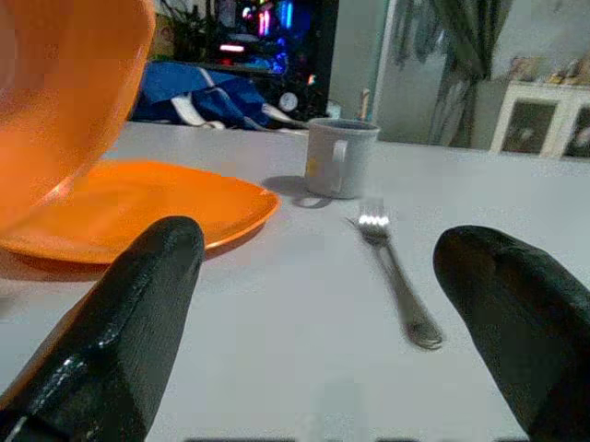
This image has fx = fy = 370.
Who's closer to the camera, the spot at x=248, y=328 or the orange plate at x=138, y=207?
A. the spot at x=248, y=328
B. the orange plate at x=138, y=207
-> A
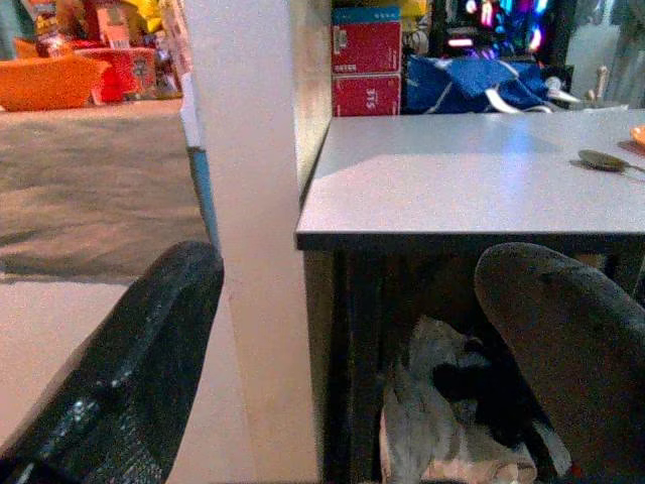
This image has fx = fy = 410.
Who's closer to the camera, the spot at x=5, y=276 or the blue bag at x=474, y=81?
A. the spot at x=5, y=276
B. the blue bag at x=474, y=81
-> A
